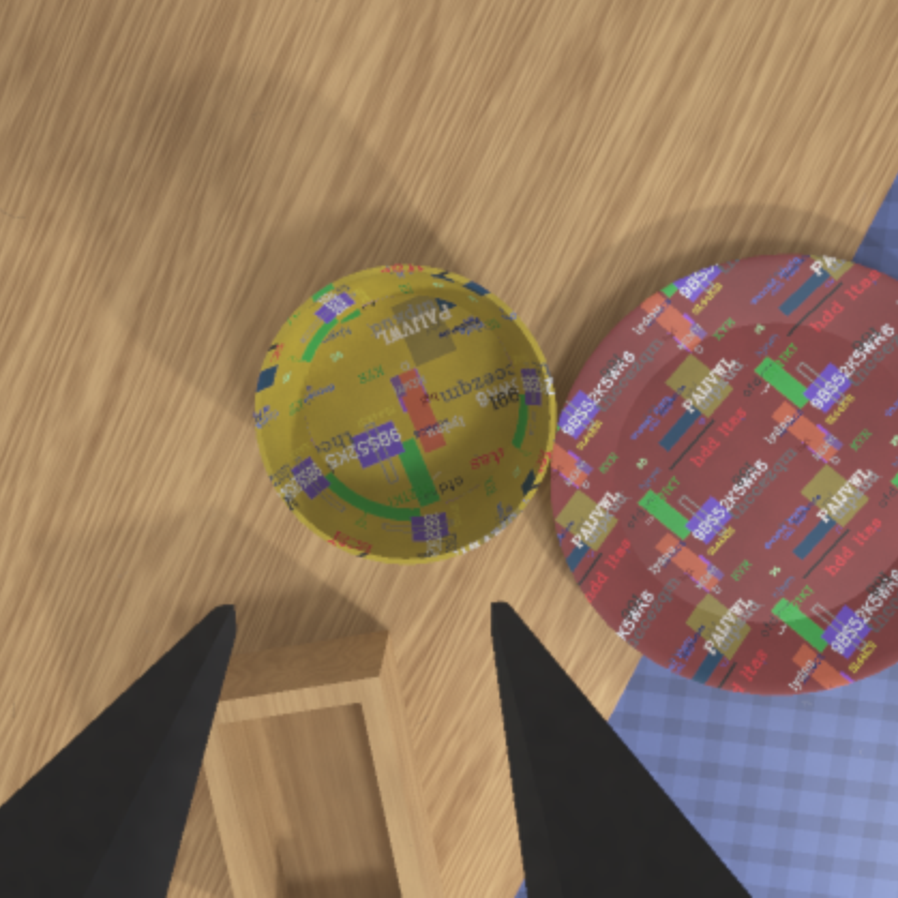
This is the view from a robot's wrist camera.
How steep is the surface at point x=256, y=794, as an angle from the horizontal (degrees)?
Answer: 88
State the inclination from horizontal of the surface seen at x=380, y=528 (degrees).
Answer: 77
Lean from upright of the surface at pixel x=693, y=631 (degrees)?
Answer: 69
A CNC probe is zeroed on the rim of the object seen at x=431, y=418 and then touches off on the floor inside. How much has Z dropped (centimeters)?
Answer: 4
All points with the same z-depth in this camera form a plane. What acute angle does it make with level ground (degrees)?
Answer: 10
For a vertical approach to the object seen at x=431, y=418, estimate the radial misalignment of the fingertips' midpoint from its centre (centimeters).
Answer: 2
